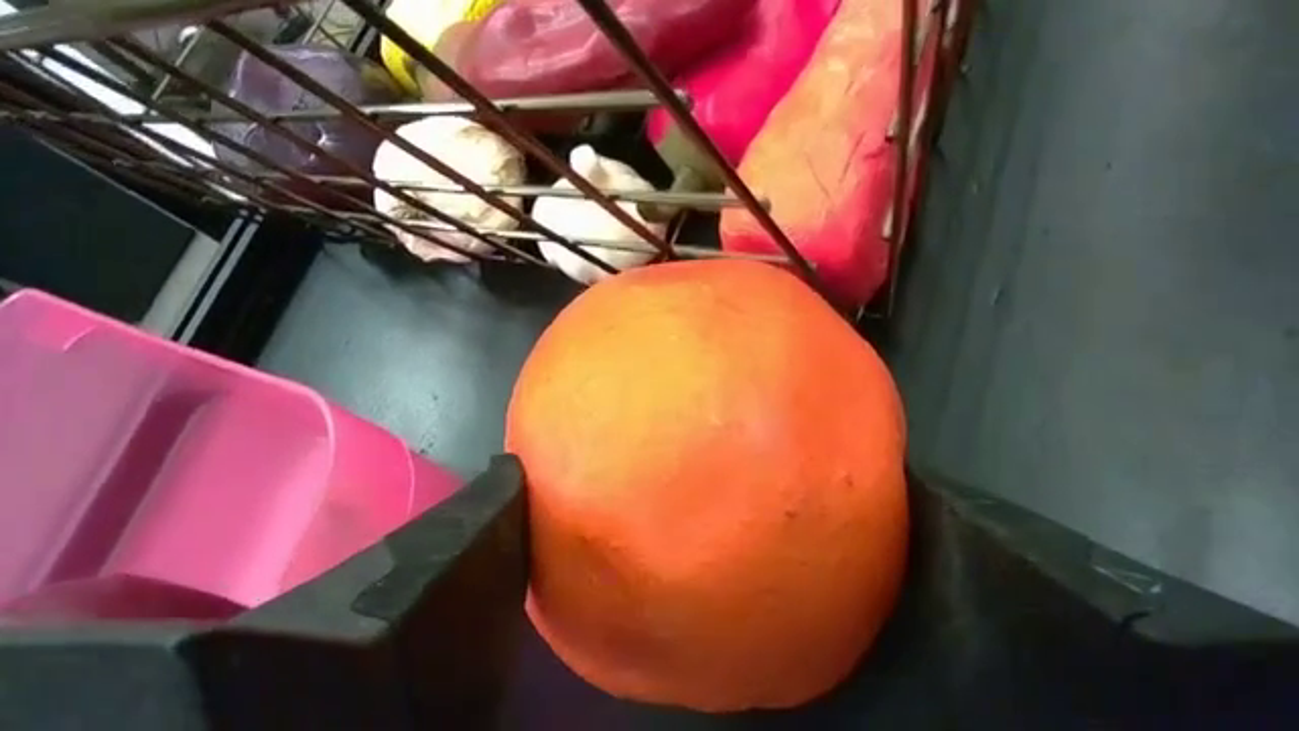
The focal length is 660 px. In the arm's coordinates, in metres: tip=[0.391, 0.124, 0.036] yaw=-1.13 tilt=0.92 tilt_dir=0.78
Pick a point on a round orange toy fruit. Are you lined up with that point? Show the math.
Round orange toy fruit: at (709, 482)
Where the gripper would land, going straight down: (716, 486)
Error right in the picture: about 0.006 m
Error up in the picture: about -0.007 m
Picture right, in the arm's axes = (cos(yaw), sin(yaw)) = (cos(-1.13), sin(-1.13)) = (0.427, -0.904)
Picture up, in the arm's axes = (-sin(yaw), cos(yaw)) = (0.904, 0.427)
Move = error right * picture right + error up * picture up = 0.006 * (0.427, -0.904) + (-0.007) * (0.904, 0.427) = (-0.004, -0.008) m
Target = tip + move = (0.391, 0.124) + (-0.004, -0.008) = (0.387, 0.116) m
Distance to move = sqrt((-0.004)^2 + (-0.008)^2) = 0.009 m
Lined up (within 0.02 m)? 0.009 < 0.02, so yes
